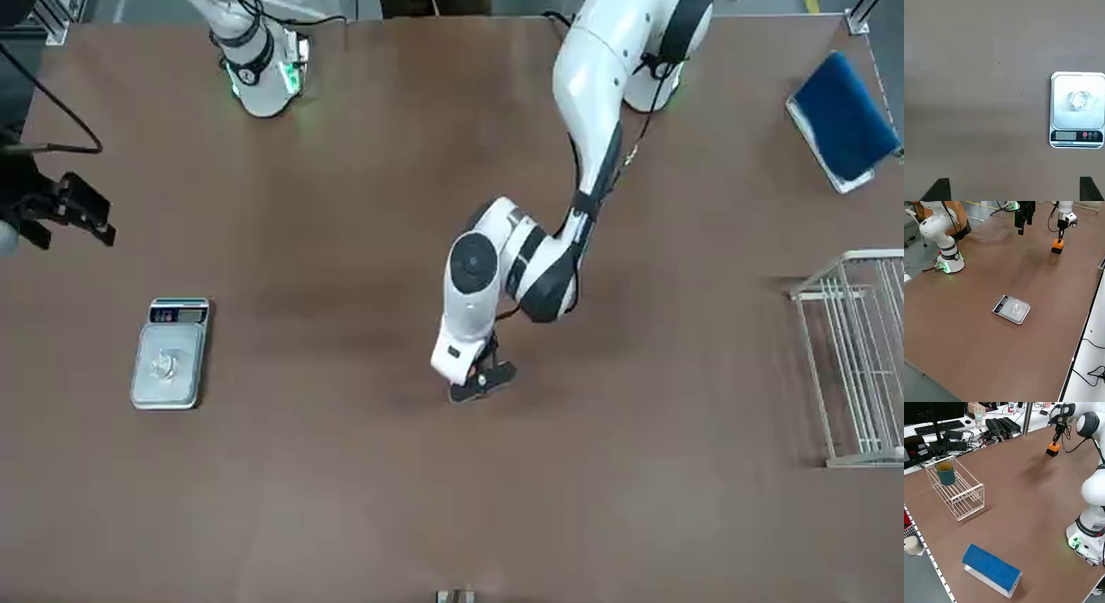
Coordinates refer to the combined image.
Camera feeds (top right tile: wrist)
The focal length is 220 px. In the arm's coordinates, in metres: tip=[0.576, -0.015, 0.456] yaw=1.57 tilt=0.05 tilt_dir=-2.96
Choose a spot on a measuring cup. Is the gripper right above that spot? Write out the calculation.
Measuring cup: at (1080, 100)
Going straight down, the gripper lands at: (1028, 111)
Gap right in the image ≈ 0.134 m
Gap up in the image ≈ 0.030 m
Image right, in the arm's axes = (cos(yaw), sin(yaw)) = (cos(1.57), sin(1.57)) = (0.001, 1.000)
Image up, in the arm's axes = (-sin(yaw), cos(yaw)) = (-1.000, 0.001)
Move = gap right · image right + gap up · image up = 0.134 · (0.001, 1.000) + 0.030 · (-1.000, 0.001) = (-0.030, 0.134) m
Target = tip + move = (0.576, -0.015) + (-0.030, 0.134) = (0.546, 0.119) m
Distance to move = √((-0.030)² + 0.134²) = 0.137 m
Lined up (within 0.02 m)? 0.137 ≥ 0.02, so no
